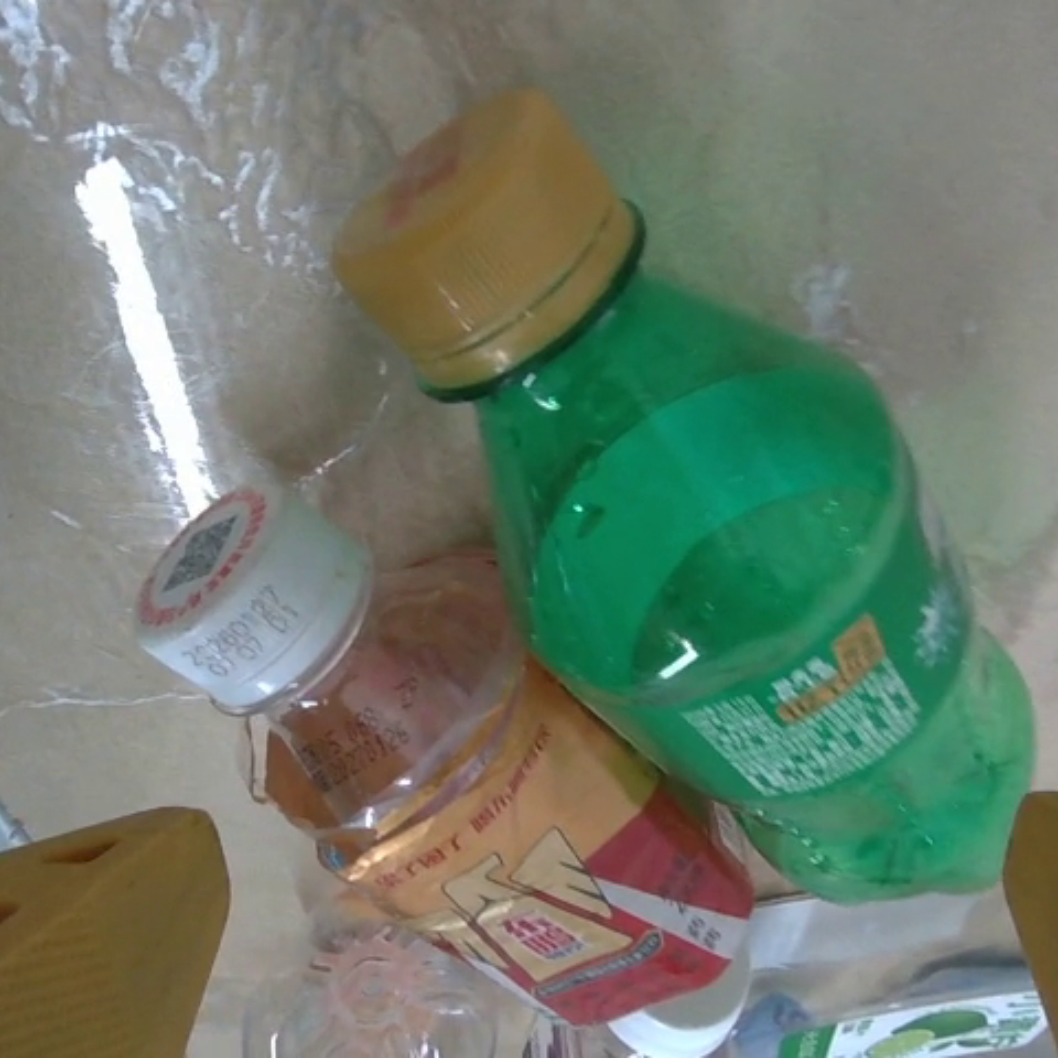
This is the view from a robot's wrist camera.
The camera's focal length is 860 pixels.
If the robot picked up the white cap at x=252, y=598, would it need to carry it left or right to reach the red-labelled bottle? Right.
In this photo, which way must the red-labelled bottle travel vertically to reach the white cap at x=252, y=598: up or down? Up.
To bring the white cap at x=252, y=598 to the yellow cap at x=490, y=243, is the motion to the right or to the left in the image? Right.
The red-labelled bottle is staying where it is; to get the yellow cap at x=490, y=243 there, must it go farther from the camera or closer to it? Farther.
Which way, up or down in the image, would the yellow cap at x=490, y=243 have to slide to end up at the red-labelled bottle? Down.
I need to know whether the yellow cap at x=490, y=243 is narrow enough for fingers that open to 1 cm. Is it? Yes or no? No.
